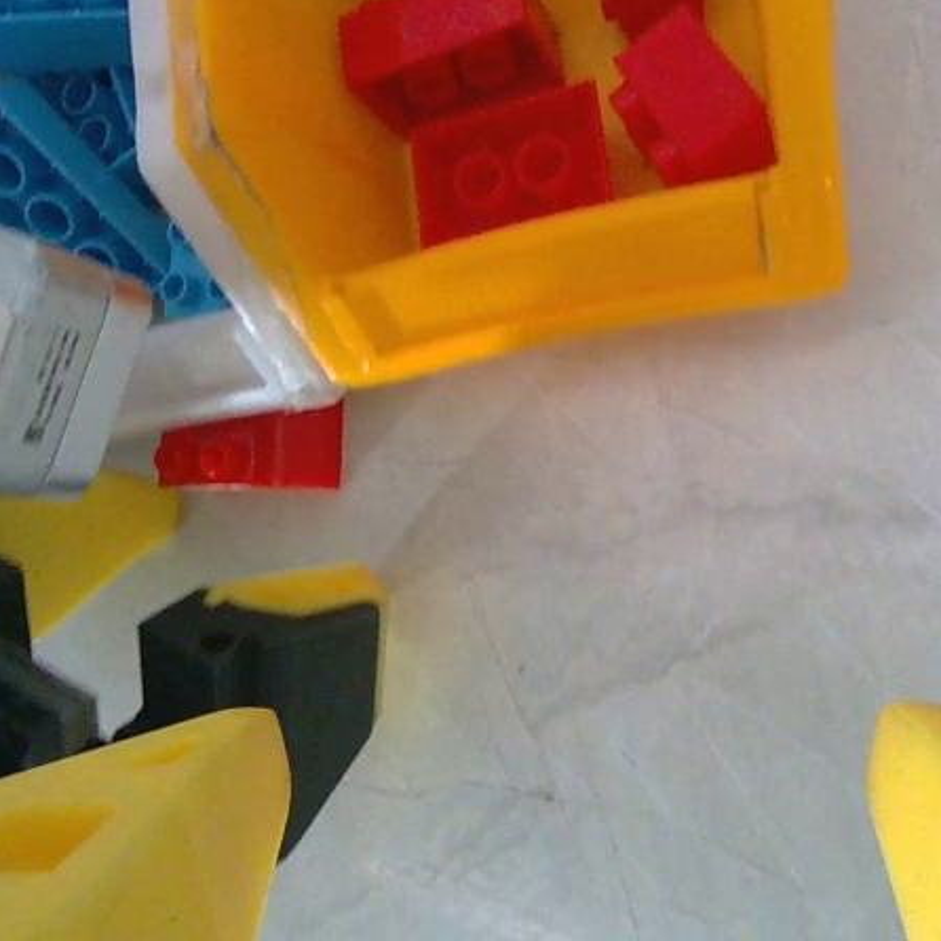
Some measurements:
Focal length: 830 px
Relative to where the gripper currently aims, the red lego located at (x=452, y=45) lies 3 centimeters to the left and 7 centimeters up.
The remaining forward travel before the fingers are even with the red lego located at (x=452, y=45) is 15 centimeters.
